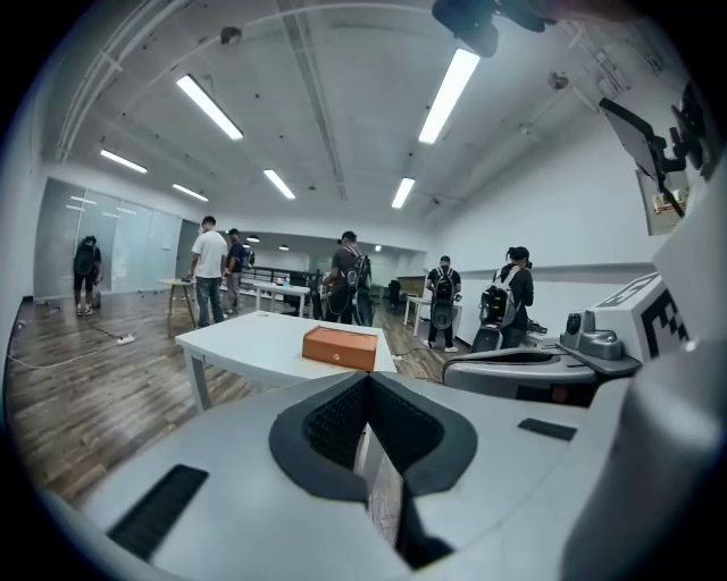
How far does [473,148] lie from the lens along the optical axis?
2.00 metres

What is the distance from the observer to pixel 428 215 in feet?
14.58

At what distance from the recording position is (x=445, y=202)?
353.0cm

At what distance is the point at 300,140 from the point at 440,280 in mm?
3562

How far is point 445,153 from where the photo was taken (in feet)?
7.60

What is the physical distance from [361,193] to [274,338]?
4.58m

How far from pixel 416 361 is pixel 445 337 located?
2.932ft

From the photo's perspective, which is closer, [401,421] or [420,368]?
[401,421]

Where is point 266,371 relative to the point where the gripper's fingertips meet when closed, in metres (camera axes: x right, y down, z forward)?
(-0.287, 0.181, 0.305)

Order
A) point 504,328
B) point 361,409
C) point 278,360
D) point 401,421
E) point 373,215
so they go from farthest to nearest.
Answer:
1. point 373,215
2. point 504,328
3. point 278,360
4. point 361,409
5. point 401,421

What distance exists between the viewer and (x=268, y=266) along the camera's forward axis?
16.417 feet

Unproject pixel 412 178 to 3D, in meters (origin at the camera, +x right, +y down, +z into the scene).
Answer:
(0.791, -1.852, 2.560)

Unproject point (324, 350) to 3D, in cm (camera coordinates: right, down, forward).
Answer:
(-13.2, 19.6, 51.8)

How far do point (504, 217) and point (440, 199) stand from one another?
1.55m

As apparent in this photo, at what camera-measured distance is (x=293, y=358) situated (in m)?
0.51

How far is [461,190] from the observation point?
2928 millimetres

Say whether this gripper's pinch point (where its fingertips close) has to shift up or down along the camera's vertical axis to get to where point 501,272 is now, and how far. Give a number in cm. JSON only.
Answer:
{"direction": "up", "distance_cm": 20.1}

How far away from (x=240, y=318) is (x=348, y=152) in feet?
11.15

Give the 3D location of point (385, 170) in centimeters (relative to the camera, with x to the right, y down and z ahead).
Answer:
(41.1, -245.8, 316.8)

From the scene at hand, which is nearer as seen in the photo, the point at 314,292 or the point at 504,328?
the point at 504,328

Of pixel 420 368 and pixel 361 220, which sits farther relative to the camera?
pixel 361 220

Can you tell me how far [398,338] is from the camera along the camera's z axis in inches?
121.93

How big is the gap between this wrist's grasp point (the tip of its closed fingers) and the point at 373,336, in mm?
545

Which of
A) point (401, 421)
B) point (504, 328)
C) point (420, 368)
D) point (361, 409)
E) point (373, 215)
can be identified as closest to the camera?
point (401, 421)

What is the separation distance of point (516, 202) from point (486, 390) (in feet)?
9.79

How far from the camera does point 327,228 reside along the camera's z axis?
465.9 cm

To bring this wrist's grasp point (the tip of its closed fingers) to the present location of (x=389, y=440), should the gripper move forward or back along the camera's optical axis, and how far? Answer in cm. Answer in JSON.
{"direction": "back", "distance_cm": 3.4}
